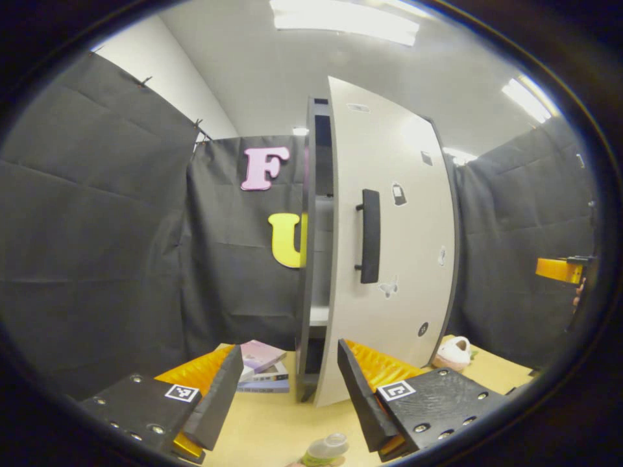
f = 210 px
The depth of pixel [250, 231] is 44.0in.
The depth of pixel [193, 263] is 39.8in.
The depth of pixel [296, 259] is 43.2in.
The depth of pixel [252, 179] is 48.5in.
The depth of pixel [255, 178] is 48.6in.
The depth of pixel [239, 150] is 50.3in.
